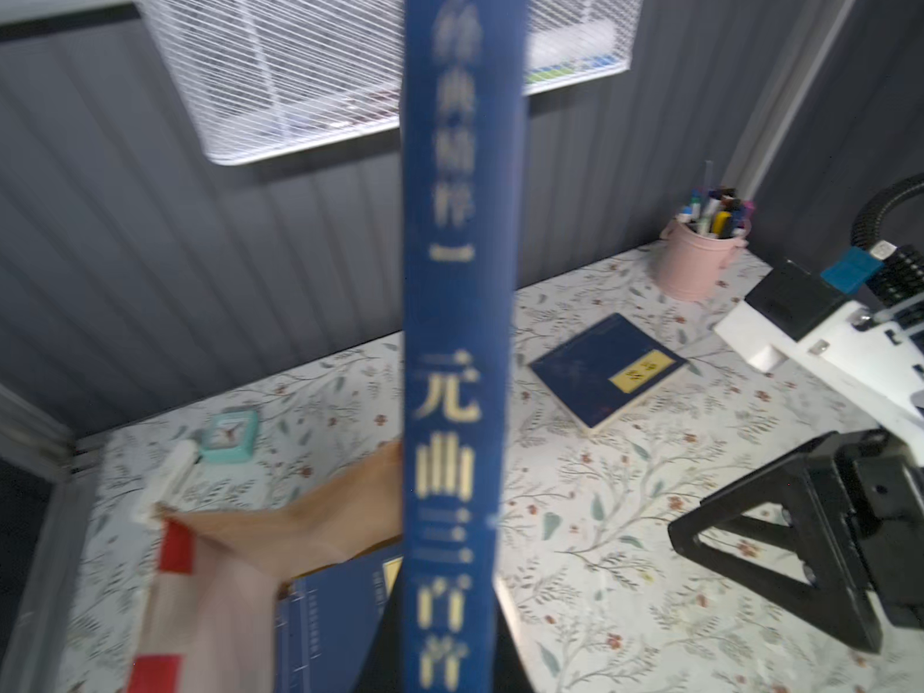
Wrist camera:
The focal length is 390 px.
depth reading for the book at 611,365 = 57.7 centimetres
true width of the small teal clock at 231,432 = 7.2 centimetres
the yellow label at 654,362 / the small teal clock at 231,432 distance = 60.8 centimetres
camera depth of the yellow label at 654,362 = 56.9 centimetres
